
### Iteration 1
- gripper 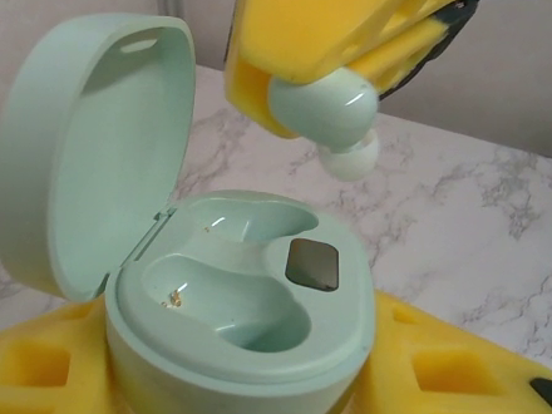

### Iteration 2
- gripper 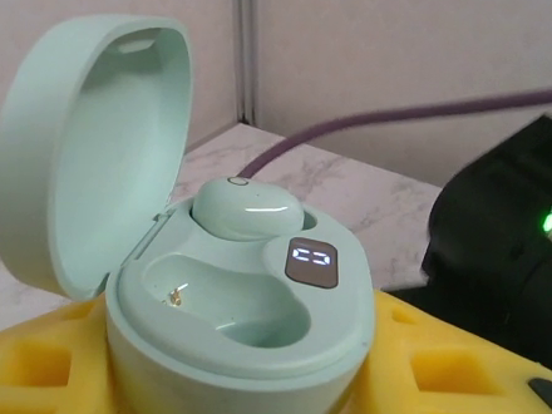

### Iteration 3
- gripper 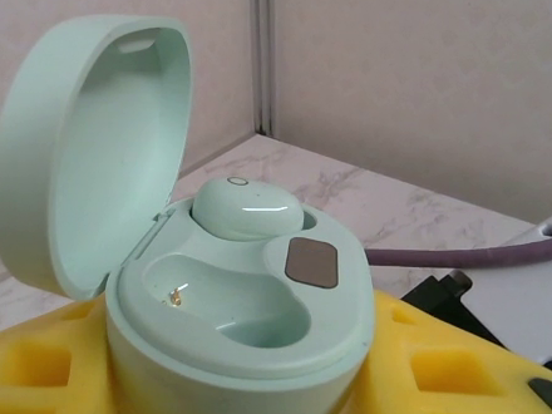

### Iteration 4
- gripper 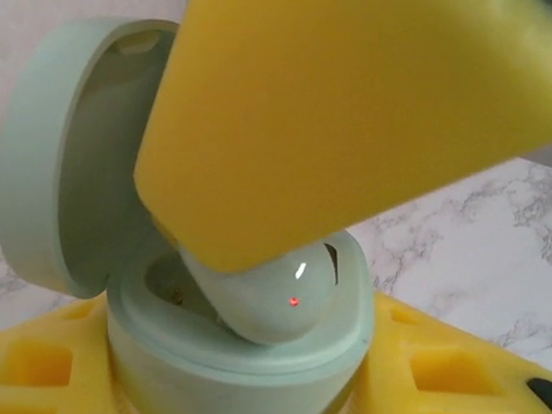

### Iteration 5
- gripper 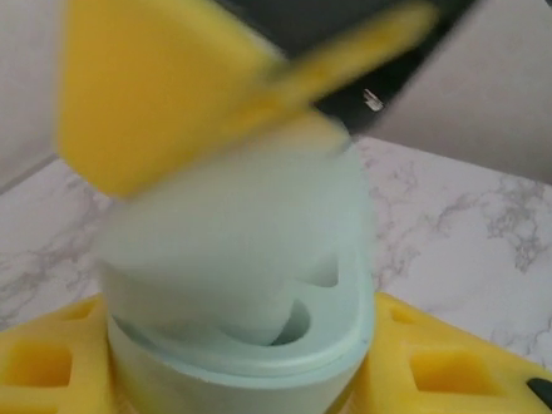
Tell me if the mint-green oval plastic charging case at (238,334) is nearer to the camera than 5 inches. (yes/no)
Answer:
Yes
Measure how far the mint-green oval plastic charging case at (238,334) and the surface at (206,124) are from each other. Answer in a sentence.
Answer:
The vector from the mint-green oval plastic charging case at (238,334) to the surface at (206,124) has a length of 1.2 inches.
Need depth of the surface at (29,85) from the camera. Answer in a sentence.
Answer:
The depth of the surface at (29,85) is 25.4 inches.
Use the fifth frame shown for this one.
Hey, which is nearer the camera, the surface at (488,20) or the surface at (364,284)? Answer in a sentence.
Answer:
Of the two, the surface at (488,20) and the surface at (364,284), the one nearest the camera is the surface at (364,284).
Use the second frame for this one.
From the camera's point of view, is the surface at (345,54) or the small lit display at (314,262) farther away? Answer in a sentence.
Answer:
Comparing the surface at (345,54) and the small lit display at (314,262), the more distant object is the surface at (345,54).
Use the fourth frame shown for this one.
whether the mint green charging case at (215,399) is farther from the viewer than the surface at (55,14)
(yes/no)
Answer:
No
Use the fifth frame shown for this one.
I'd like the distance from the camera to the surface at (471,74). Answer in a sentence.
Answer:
The surface at (471,74) sits 27.6 inches from the camera.
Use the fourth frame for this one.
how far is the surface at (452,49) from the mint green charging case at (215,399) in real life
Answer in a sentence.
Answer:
Measured point to point, the mint green charging case at (215,399) and the surface at (452,49) are 1.8 inches apart.
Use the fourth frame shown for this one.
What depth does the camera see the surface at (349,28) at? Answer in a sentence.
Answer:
Measured from the camera, the surface at (349,28) is 1.4 inches away.
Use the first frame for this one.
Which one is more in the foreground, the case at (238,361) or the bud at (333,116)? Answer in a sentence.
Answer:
In the depth comparison of the case at (238,361) and the bud at (333,116), the closer one is the case.
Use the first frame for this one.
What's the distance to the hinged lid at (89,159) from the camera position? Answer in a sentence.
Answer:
The hinged lid at (89,159) is at a depth of 3.0 inches.
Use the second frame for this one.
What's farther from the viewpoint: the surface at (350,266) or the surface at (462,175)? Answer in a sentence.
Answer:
Of the pair the surface at (350,266) and the surface at (462,175), the one farther out is the surface at (462,175).
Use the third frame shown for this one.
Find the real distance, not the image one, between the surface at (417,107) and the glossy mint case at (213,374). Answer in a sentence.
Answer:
The distance separating the surface at (417,107) and the glossy mint case at (213,374) is roughly 33.0 inches.
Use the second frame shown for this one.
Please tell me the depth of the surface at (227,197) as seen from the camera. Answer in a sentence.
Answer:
The surface at (227,197) appears at a camera distance of 3.7 inches.
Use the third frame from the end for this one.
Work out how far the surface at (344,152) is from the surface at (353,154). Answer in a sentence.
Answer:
The surface at (344,152) and the surface at (353,154) sit about 0.7 inches from each other.
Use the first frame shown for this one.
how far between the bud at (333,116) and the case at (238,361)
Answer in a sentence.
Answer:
The 3D distance between the bud at (333,116) and the case at (238,361) comes to 1.8 inches.
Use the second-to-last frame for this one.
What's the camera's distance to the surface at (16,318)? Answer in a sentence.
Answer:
Measured from the camera, the surface at (16,318) is 16.9 inches away.
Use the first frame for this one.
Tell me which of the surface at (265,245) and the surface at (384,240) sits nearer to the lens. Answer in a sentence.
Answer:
Out of the surface at (265,245) and the surface at (384,240), closest to the camera is the surface at (265,245).
